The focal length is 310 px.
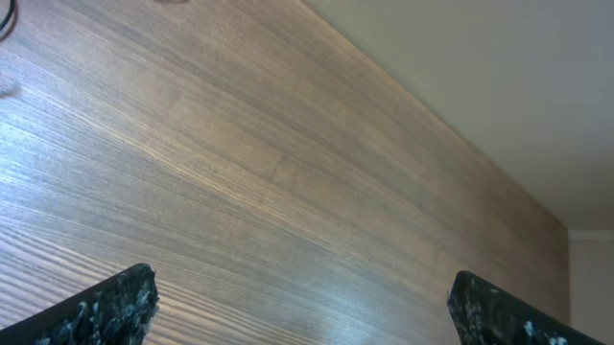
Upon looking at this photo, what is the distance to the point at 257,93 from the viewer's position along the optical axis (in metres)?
0.468

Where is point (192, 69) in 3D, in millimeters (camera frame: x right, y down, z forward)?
(-157, -142, 422)

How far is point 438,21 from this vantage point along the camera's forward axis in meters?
0.511

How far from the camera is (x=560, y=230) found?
914 millimetres

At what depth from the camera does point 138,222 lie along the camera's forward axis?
0.355 m

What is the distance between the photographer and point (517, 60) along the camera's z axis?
1.726 feet

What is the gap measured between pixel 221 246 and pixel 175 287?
6.9 cm

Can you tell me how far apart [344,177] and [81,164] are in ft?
1.189

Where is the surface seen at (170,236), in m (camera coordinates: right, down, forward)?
(-0.163, 0.075, 0.369)

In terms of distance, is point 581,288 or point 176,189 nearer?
point 176,189

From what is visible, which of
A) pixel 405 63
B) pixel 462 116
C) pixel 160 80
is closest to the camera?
pixel 160 80

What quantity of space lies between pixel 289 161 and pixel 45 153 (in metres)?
0.289

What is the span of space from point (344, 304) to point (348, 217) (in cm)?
13.5

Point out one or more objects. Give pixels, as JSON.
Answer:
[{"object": "cable", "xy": [8, 15]}]

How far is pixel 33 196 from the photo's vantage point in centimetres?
31.1

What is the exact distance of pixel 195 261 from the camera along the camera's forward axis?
378 mm

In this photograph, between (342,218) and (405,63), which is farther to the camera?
(405,63)

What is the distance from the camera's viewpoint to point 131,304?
8.2cm
